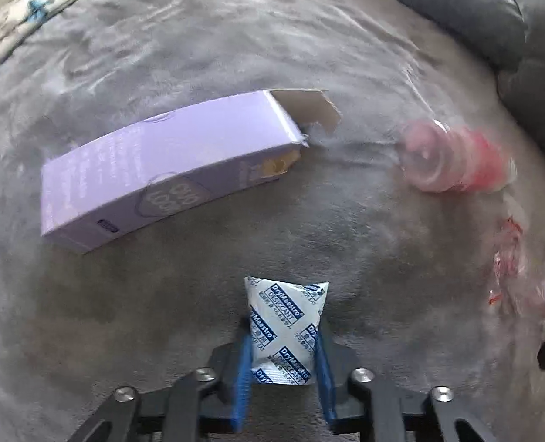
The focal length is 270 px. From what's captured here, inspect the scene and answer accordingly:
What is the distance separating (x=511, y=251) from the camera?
144mm

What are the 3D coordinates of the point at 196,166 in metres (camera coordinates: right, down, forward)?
(-0.028, -0.020, 0.094)

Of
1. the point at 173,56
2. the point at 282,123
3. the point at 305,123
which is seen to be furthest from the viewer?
the point at 173,56

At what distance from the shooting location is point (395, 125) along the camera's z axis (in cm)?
16.2

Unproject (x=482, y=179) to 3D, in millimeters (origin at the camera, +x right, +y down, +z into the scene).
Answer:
(130, -31, 130)

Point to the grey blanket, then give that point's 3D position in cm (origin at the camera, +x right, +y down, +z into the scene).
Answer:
(149, 334), at (-5.4, 4.7, 10.0)

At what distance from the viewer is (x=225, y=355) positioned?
85 mm

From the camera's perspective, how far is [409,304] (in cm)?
11.9

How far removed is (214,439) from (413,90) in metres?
0.27

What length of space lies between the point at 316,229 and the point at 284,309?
0.139 feet

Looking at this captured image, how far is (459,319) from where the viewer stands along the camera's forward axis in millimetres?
120

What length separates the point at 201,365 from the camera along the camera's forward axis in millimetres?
98

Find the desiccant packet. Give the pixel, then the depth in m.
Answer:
[285,331], 0.099 m

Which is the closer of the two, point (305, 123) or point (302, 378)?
point (302, 378)

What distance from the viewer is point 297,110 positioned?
0.407 feet

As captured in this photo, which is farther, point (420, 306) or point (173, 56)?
point (173, 56)

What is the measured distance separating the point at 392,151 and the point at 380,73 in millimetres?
85

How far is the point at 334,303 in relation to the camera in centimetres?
11.5

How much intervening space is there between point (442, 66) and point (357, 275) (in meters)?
0.27
